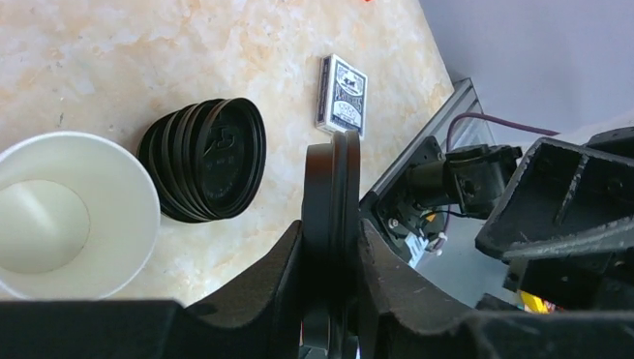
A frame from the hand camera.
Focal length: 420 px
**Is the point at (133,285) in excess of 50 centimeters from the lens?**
Nope

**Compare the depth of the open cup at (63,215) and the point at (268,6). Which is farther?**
The point at (268,6)

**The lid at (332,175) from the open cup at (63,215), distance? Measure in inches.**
9.6 inches

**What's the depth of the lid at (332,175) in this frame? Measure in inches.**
5.1 inches

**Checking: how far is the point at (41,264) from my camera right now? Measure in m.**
0.280 meters

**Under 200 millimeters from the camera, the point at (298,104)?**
Nope

